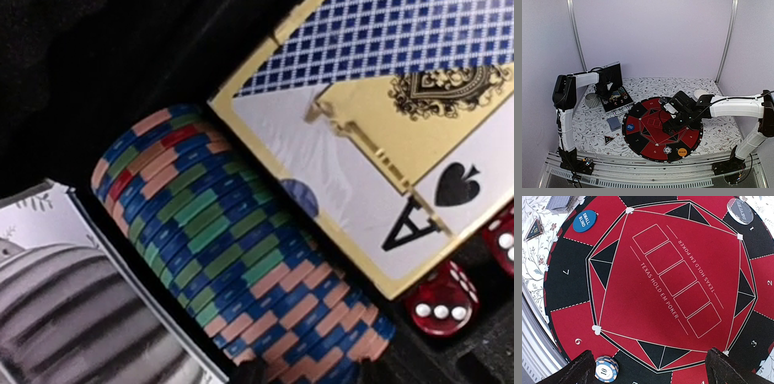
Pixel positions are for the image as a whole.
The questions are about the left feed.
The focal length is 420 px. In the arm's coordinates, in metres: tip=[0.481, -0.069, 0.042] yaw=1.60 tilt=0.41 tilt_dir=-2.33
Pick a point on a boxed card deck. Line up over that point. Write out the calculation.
Boxed card deck: at (439, 60)
Going straight down, the gripper lands at: (312, 377)
Gap right in the picture: about 0.025 m
Gap up in the picture: about 0.074 m
Picture right, in the arm's axes = (cos(yaw), sin(yaw)) = (cos(1.60), sin(1.60)) = (-0.029, 1.000)
Picture up, in the arm's axes = (-sin(yaw), cos(yaw)) = (-1.000, -0.029)
Move = gap right * picture right + gap up * picture up = 0.025 * (-0.029, 1.000) + 0.074 * (-1.000, -0.029) = (-0.075, 0.023) m
New position = tip + move = (0.481, -0.069) + (-0.075, 0.023) = (0.406, -0.046) m
Length of the move = sqrt((-0.075)^2 + 0.023^2) = 0.078 m
Already lined up (within 0.02 m)? 0.078 >= 0.02, so no
